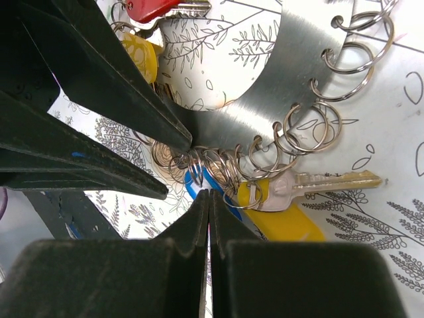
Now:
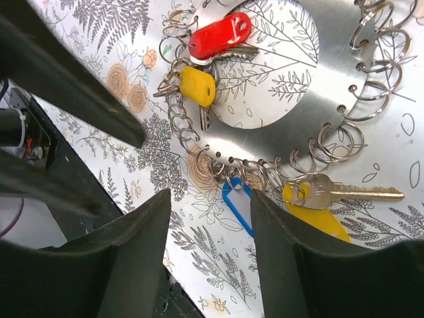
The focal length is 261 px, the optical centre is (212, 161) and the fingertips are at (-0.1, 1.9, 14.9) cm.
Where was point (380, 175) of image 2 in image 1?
[376, 160]
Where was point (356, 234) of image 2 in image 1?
[346, 234]
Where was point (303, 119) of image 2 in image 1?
[267, 98]
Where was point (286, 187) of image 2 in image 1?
[242, 187]
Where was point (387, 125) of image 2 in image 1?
[384, 91]
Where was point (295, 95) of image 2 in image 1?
[262, 57]
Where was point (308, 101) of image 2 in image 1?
[272, 73]
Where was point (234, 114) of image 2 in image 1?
[193, 88]
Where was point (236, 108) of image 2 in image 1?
[194, 80]
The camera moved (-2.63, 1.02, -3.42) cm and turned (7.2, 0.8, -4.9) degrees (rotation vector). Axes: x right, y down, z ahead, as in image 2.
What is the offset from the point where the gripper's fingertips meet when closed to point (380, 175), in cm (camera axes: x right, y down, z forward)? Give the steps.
Match in image 1: (376, 160)
Lens distortion: small
Without the rotation = (376, 160) rotated by (-7.2, -0.8, 4.9) degrees = (371, 207)
Shift in y = 207 − 175 = 32 px
Pixels from centre = 207 − 161 = 46 px
Depth = (focal length × move down − pixels from centre × move ahead) ÷ shift = (261 × 1.02 − 46 × (-3.42)) ÷ 32 = (266.22 − (-157.32)) ÷ 32 = 423.54 ÷ 32 = 13.2 cm
Right of the camera = (x − centre x) × depth ÷ focal length = (380 − 212) × 13.2 ÷ 261 = 8.5 cm
Down from the camera = (y − centre y) × depth ÷ focal length = (175 − 161) × 13.2 ÷ 261 = 0.7 cm
From the fingertips = (right, down, depth) − fingertips = (8.5, 0.7, 13.2) − (-0.1, 1.9, 14.9) = (8.6, -1.2, -1.7) cm
Between the fingers? no
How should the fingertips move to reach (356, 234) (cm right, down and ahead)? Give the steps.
Match in image 1: (346, 234)
Lens distortion: small
Without the rotation = (346, 234) rotated by (-7.2, -0.8, 4.9) degrees = (339, 282)
Shift in y = 282 − 234 = 48 px
Pixels from centre = 282 − 161 = 121 px
Depth = (focal length × move down − pixels from centre × move ahead) ÷ shift = (261 × 1.02 − 121 × (-3.42)) ÷ 48 = (266.22 − (-413.82)) ÷ 48 = 680.04 ÷ 48 = 14.2 cm
Right of the camera ≈ 8.0 cm
Down from the camera ≈ 4.0 cm
From the fingertips = (right, down, depth) − fingertips = (8.0, 4.0, 14.2) − (-0.1, 1.9, 14.9) = (8.1, 2.1, -0.7) cm
Between the fingers? no
